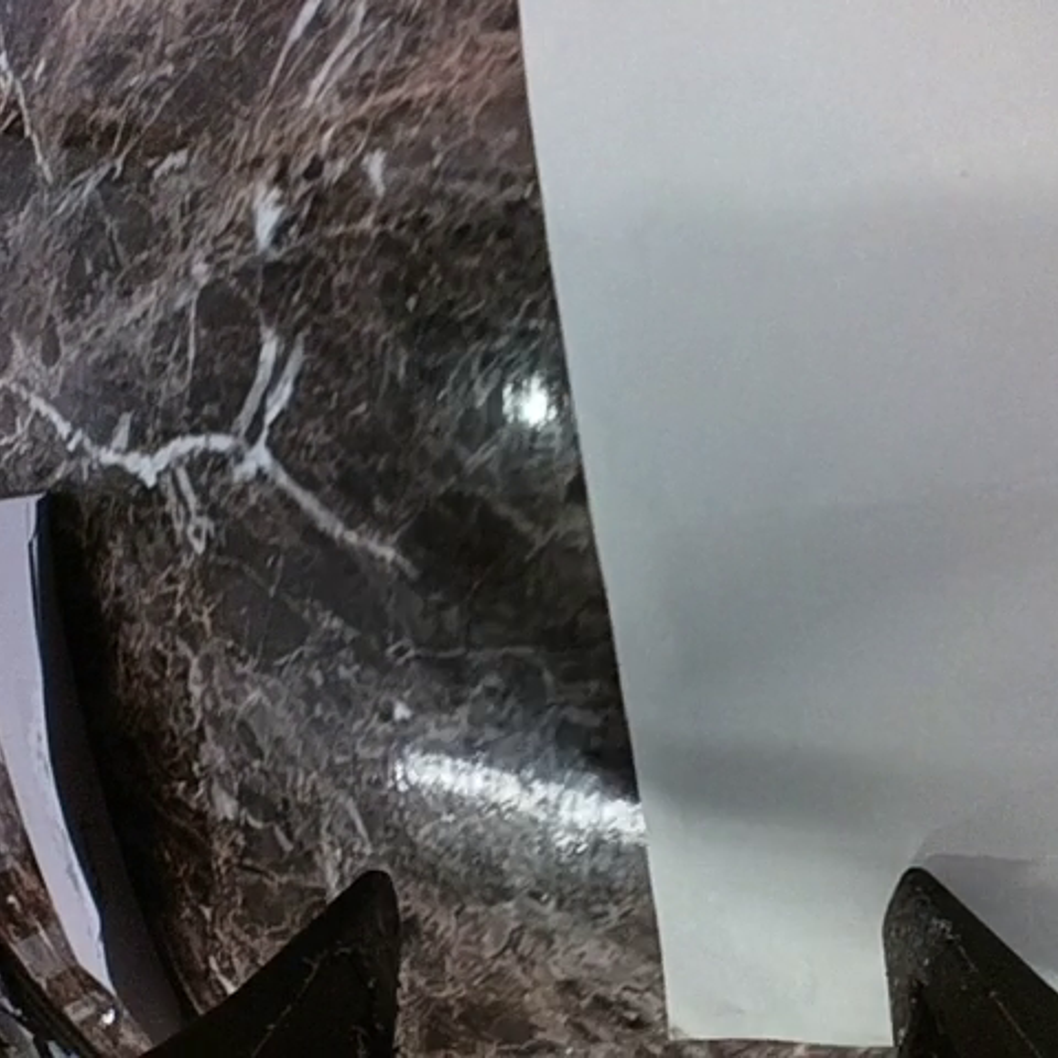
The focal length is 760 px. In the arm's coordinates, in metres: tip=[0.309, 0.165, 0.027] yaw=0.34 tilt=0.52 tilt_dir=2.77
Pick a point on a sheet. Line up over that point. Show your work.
Sheet: at (962, 303)
Where the gripper would land: (685, 857)
Gap right in the image ≈ 0.036 m
Gap up in the image ≈ 0.081 m
Image right, in the arm's axes = (cos(yaw), sin(yaw)) = (cos(0.34), sin(0.34)) = (0.943, 0.333)
Image up, in the arm's axes = (-sin(yaw), cos(yaw)) = (-0.333, 0.943)
Move = gap right × image right + gap up × image up = 0.036 × (0.943, 0.333) + 0.081 × (-0.333, 0.943) = (0.007, 0.088) m
New position = tip + move = (0.309, 0.165) + (0.007, 0.088) = (0.316, 0.253) m
Length of the move = √(0.007² + 0.088²) = 0.088 m
Lined up before moving (within 0.02 m)? 0.088 ≥ 0.02, so no
